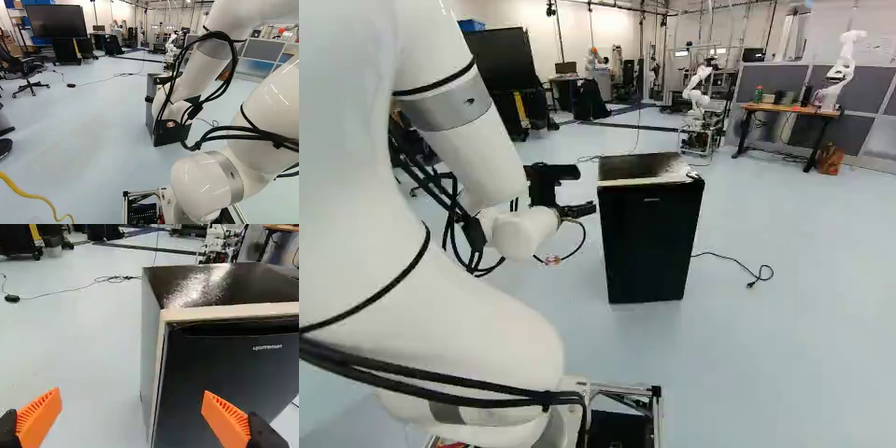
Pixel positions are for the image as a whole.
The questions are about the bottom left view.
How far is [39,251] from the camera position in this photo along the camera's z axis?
3552 mm

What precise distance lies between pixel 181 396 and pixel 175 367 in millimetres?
123

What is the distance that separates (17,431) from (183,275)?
607 millimetres

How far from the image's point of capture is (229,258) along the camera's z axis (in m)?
2.70

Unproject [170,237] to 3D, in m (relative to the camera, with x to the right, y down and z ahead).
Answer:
(0.625, -2.968, 5.806)

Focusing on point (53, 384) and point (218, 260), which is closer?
point (53, 384)

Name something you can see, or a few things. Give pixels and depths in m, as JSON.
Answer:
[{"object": "flat black door", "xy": [276, 370], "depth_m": 0.493}, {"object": "cream strip", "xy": [246, 312], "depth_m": 0.429}]

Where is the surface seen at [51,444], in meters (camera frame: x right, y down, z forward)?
(-0.498, 0.549, 0.814)

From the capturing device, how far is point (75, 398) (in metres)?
1.04

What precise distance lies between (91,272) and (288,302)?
9.999 ft

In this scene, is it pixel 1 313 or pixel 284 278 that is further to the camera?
pixel 1 313

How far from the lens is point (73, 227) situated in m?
6.17

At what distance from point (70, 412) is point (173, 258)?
11.984ft

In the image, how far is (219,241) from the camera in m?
2.59

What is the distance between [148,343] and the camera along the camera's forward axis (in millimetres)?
626

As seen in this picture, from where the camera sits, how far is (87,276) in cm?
285.9

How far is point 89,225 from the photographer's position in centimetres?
491.7

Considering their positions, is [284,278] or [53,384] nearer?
[284,278]
